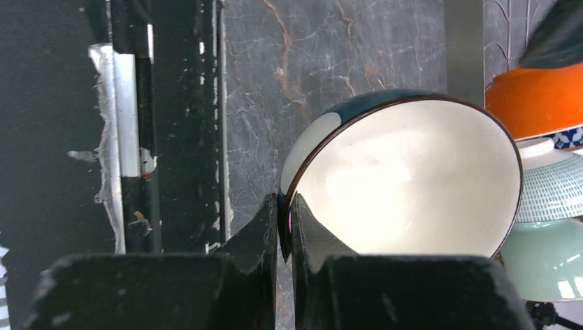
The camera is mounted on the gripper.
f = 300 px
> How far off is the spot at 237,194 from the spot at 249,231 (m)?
I get 0.120m.
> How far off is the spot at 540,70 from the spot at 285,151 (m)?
I get 0.216m.
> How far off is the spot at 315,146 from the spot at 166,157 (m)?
I get 0.109m.
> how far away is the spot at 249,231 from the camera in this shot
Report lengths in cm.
About 9.6cm.
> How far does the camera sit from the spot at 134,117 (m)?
Looks like 0.172m.
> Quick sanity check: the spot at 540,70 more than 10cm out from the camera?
Yes.
